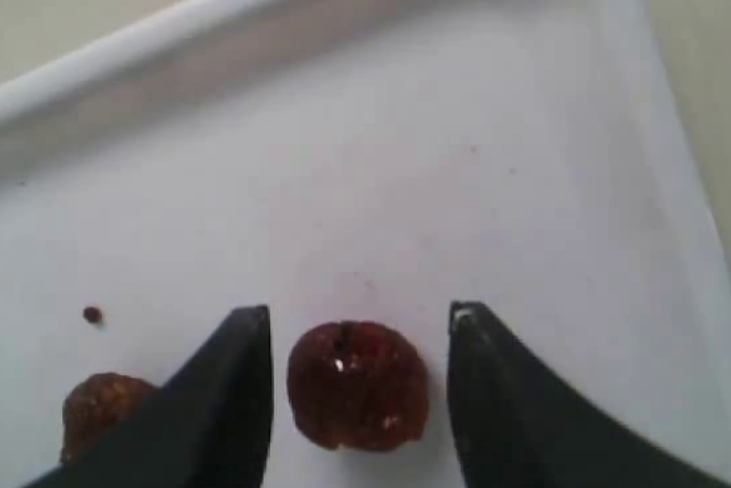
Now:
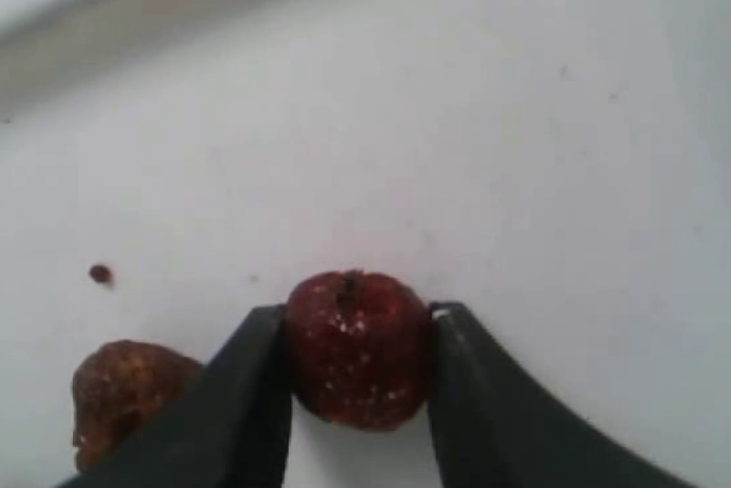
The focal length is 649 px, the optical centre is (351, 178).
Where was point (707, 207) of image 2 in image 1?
[592, 267]
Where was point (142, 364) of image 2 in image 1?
[124, 391]
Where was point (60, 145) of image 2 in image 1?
[65, 203]
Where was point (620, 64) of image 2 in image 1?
[517, 150]
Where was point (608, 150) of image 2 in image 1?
[511, 218]
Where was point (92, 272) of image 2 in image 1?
[84, 313]
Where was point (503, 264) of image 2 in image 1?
[431, 311]
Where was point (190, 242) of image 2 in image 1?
[170, 287]
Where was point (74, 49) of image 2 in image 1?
[83, 125]
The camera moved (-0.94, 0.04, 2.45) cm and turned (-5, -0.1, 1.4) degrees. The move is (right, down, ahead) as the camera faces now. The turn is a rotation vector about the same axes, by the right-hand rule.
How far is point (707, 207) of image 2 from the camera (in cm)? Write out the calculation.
Same point in image 1: (592, 267)
Lens distortion: small
Without the rotation = (592, 267) rotated by (5, 0.1, -1.4) degrees = (593, 204)
Shift in x = 593 − 707 = -114 px
Pixels from centre = 593 − 351 = 242 px
Depth = (focal length × move right − pixels from centre × move ahead) / shift = (649 × (-0.94) − 242 × 2.45) / (-114) = (-610.06 − 592.9) / (-114) = -1202.96 / (-114) = 10.6 cm
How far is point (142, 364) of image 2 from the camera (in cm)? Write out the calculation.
Same point in image 1: (124, 391)
Lens distortion: small
Without the rotation = (124, 391) rotated by (5, 0.1, -1.4) degrees = (135, 335)
Shift in y = 335 − 364 = -29 px
Pixels from centre = 335 − 178 = 157 px
Depth = (focal length × move down − pixels from centre × move ahead) / shift = (649 × 0.04 − 157 × 2.45) / (-29) = (25.96 − 384.65) / (-29) = -358.69 / (-29) = 12.4 cm
